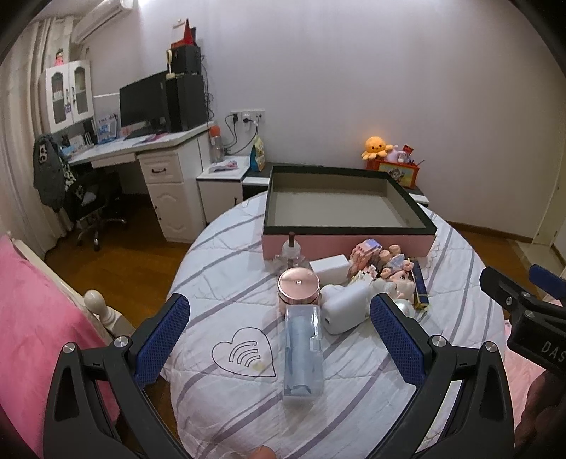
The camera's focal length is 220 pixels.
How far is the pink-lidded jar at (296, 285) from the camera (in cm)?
23.0
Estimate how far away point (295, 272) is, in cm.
23.7
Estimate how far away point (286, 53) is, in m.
1.044
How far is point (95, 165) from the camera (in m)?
1.109
